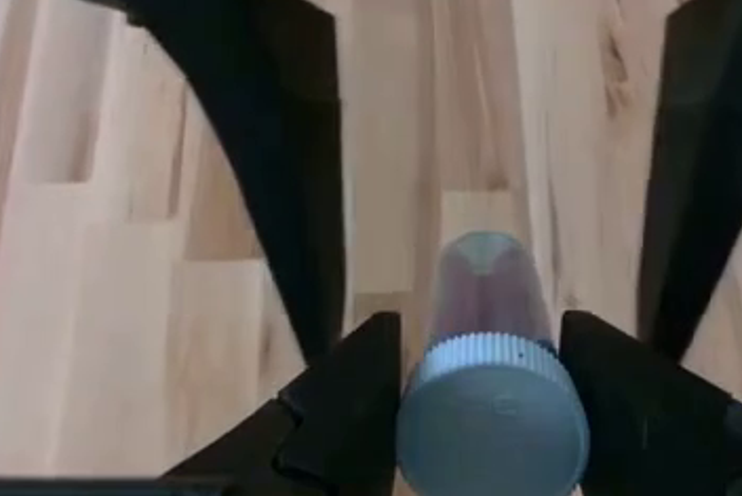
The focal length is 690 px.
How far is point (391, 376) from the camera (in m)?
0.085
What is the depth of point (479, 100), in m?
0.361
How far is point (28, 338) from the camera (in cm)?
32.7
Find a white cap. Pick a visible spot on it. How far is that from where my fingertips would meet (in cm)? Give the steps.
Where the fingertips would meet: at (491, 346), depth ≈ 11.0 cm
White cap: at (492, 423), depth ≈ 8.8 cm
Ahead = object depth - fingertip depth = 8.8 - 11.0 = -2.2 cm
Right of the fingertips ≈ -0.2 cm
Down from the fingertips ≈ 0.6 cm
Total distance = √(ahead² + right² + down²) = √((-2.2)² + (-0.2)² + 0.6²) = 2.3 cm
